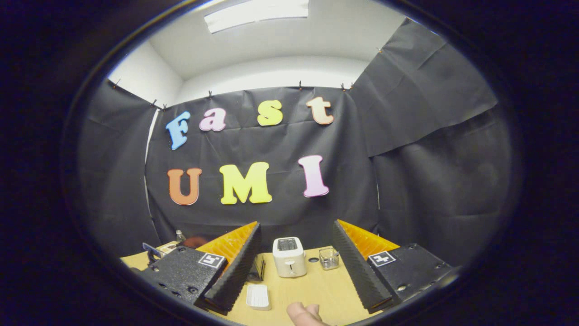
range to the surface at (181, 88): 1564 millimeters
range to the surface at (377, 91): 773 millimeters
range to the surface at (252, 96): 1108 millimeters
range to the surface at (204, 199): 913 millimeters
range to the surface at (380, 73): 664 millimeters
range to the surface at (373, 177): 1002 millimeters
